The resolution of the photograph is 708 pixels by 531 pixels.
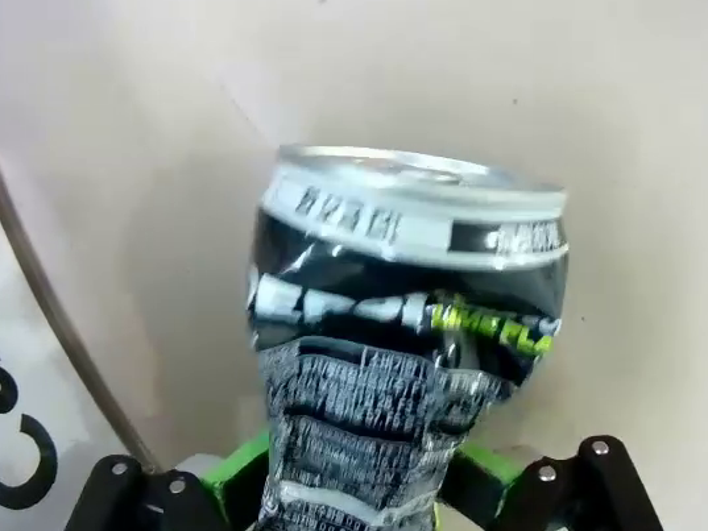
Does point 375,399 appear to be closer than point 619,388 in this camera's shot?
Yes

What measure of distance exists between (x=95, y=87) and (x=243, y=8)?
0.05 m

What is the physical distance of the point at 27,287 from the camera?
0.389 ft

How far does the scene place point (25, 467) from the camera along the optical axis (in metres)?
0.10

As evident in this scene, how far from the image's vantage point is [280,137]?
0.12m

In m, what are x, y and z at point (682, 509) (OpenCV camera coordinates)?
(0.141, 0.102, 0.149)

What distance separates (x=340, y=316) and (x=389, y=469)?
0.03 m

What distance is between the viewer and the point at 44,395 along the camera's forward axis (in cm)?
11.4

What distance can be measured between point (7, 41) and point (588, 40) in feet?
0.55

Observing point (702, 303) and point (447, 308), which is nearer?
point (447, 308)

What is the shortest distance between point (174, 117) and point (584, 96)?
4.17 inches

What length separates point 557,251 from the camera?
7.6 centimetres

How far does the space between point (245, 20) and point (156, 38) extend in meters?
0.03

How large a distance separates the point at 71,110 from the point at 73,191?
0.02 metres

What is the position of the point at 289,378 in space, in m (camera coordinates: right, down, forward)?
(-0.011, 0.020, 0.080)

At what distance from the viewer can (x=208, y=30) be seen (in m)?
0.11

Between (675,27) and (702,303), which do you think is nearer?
(675,27)

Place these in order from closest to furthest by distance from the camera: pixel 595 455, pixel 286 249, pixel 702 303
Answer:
pixel 286 249
pixel 595 455
pixel 702 303

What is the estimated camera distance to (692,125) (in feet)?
0.35

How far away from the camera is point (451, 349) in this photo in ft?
0.25

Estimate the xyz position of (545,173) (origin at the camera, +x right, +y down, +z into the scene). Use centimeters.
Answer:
(4.9, -2.4, 11.4)

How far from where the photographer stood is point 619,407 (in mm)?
135

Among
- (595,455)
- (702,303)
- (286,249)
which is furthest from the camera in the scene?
(702,303)
